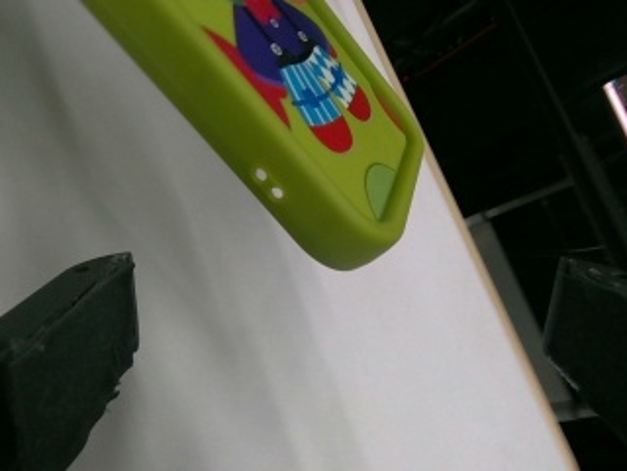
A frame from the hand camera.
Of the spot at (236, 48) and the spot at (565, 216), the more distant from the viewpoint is the spot at (565, 216).
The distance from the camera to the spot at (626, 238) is 833 millimeters.
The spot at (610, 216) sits 837 millimeters from the camera.
